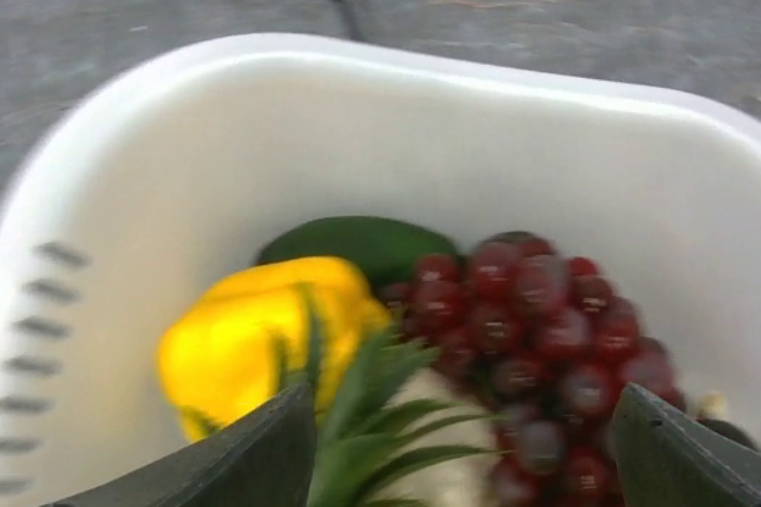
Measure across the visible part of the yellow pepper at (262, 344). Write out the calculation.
Real span ≈ 8.9 cm
Opposite edges: (159, 369), (388, 315)
Span in pixels = √((388 − 159)² + (369 − 315)²) = 235 px
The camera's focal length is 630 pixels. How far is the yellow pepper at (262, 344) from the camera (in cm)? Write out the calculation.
Depth = focal length × real span / span in pixels = 630 × 8.9 / 235 = 23.9 cm
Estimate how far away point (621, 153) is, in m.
0.236
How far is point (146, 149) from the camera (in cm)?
20.4
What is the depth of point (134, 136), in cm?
19.9
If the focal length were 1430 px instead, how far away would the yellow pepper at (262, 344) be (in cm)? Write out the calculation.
Depth = focal length × real span / span in pixels = 1430 × 8.9 / 235 = 54.2 cm
